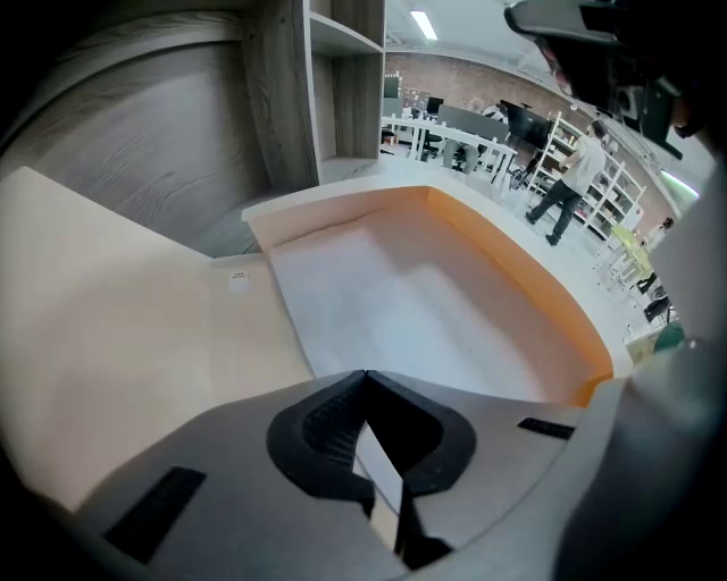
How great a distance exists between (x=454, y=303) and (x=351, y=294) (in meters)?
0.087

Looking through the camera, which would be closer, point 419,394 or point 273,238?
point 419,394

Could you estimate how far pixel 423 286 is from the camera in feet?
0.465

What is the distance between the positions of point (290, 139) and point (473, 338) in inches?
13.47

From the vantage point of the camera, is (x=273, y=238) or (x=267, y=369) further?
(x=273, y=238)

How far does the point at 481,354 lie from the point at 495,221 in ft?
0.376

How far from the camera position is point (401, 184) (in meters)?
0.155

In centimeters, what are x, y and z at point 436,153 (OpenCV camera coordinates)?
(151.2, -277.1, 280.2)

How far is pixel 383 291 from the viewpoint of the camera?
138 mm

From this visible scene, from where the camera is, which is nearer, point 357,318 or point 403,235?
point 357,318

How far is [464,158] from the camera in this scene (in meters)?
2.010

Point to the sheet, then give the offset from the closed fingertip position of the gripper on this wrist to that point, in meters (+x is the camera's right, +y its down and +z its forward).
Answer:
[397, 306], offset (0.019, -0.039, 0.022)

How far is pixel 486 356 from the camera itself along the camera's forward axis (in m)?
0.109

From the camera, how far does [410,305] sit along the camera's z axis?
0.434 ft

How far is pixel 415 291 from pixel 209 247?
253 mm

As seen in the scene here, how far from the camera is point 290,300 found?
0.129 m

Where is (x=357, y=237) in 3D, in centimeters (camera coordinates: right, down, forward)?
(-0.5, -5.1, 16.5)

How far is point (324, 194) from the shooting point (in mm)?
137
